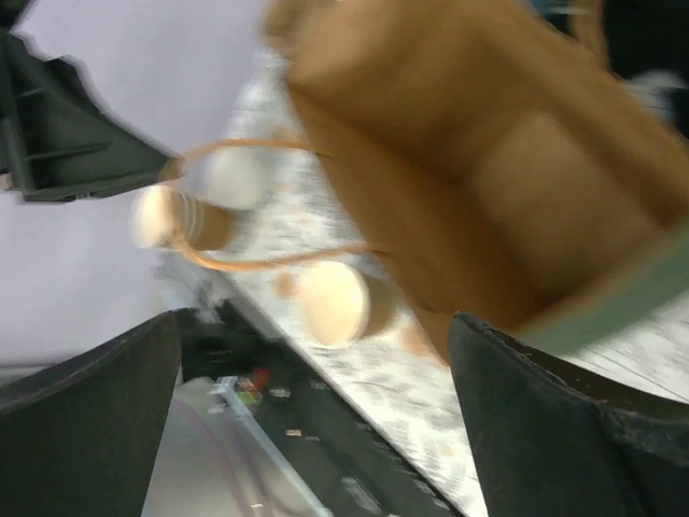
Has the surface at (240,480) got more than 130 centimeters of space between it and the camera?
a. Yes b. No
b.
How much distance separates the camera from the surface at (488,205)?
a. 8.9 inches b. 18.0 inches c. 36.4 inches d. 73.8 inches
b.
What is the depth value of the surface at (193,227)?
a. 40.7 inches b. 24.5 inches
b.
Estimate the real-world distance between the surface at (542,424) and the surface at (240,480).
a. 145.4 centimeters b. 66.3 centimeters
b.
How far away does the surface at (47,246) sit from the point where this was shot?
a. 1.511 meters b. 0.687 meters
b.
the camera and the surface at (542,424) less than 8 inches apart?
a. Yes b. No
a.
